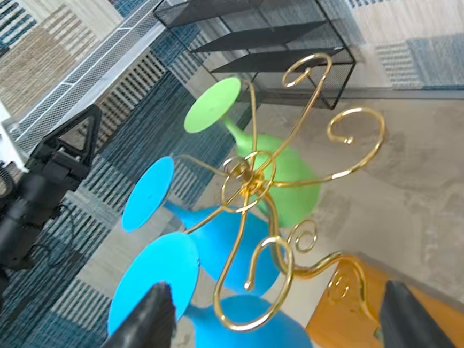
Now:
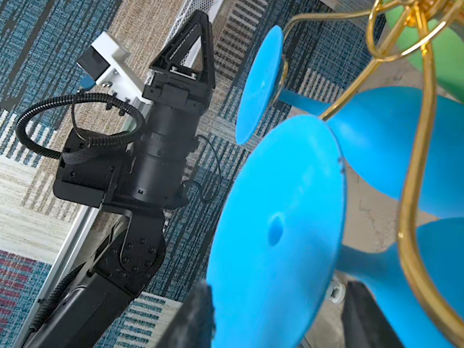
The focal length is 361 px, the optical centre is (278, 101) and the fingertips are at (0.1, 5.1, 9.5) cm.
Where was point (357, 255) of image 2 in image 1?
[194, 309]
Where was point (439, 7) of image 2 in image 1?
[256, 190]
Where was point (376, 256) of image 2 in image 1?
[203, 309]
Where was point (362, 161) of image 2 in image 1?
[205, 254]
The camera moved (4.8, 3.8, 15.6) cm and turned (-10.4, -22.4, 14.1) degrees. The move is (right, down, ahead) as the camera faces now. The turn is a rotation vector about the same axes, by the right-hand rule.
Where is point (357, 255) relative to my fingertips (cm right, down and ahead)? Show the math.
In image 1: (194, 309)
Lens distortion: small, but non-square pixels can throw off triangulation
Depth: about 13.4 cm
Right of the camera: about 2.9 cm
Down from the camera: about 5.4 cm
Offset = (right, down, depth) - fingertips = (2.9, 5.4, 13.4) - (0.1, 5.1, 9.5) = (2.8, 0.3, 3.9) cm
Between the fingers? no
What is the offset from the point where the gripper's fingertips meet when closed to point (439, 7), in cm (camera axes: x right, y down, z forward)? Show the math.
In image 1: (256, 190)
Lens distortion: small, but non-square pixels can throw off triangulation
Depth: about 13.7 cm
Right of the camera: about 6.1 cm
Down from the camera: about -3.3 cm
Offset = (right, down, depth) - fingertips = (6.1, -3.3, 13.7) - (0.1, 5.1, 9.5) = (6.0, -8.4, 4.2) cm
Between the fingers? no
